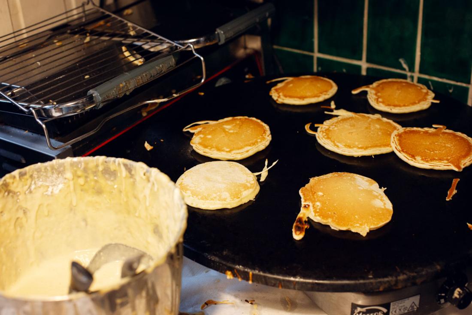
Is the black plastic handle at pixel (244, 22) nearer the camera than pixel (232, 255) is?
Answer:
no
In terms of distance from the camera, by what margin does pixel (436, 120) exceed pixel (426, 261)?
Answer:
8.1 in
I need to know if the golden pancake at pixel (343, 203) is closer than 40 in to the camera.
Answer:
yes
